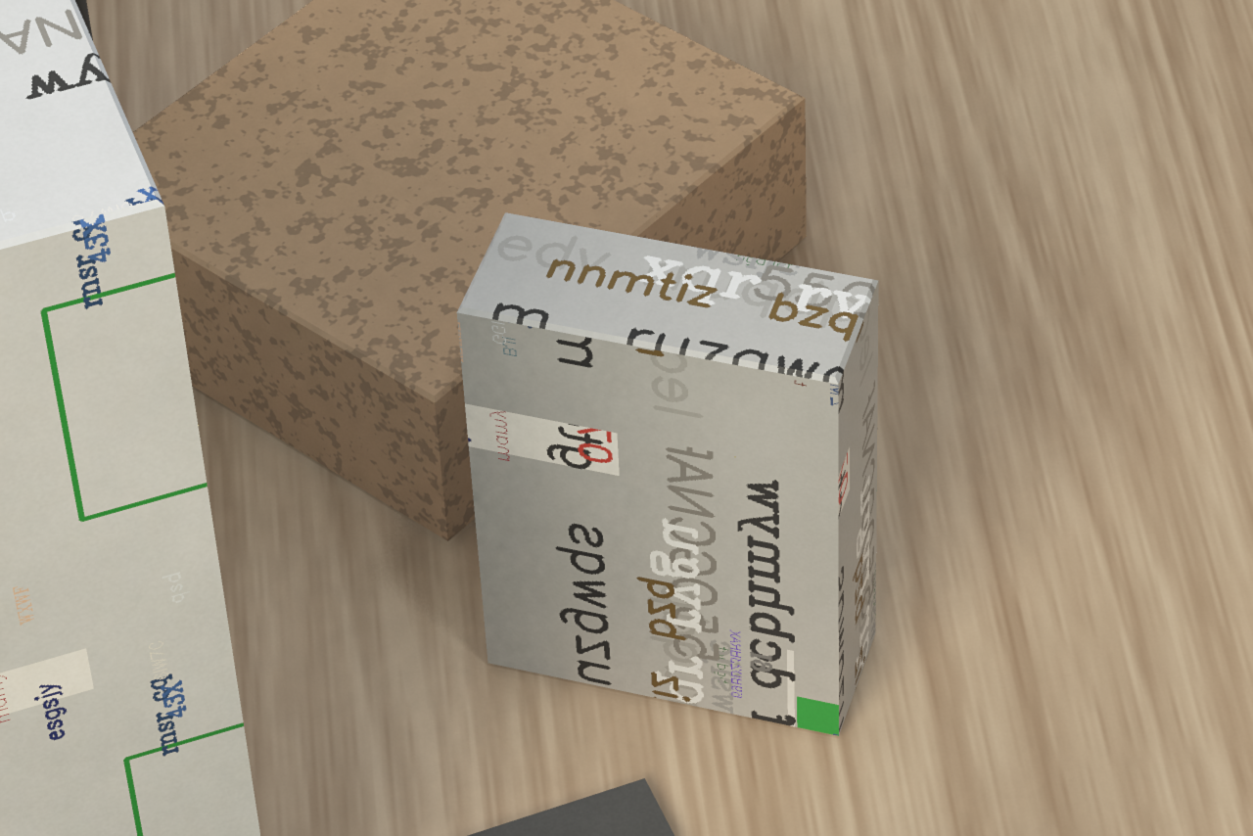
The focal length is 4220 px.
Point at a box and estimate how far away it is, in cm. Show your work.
Position in the image: (407, 189)
Edge pixels: (216, 399), (658, 23)
Size in the image = √((658 - 216)² + (399 - 23)²) = 580 px
Real size ≈ 11.9 cm
Distance = focal length · real size / size in the image = 4220 · 11.9 / 580 = 86.6 cm
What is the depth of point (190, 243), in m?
0.824
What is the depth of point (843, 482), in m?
0.736
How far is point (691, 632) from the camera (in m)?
0.771
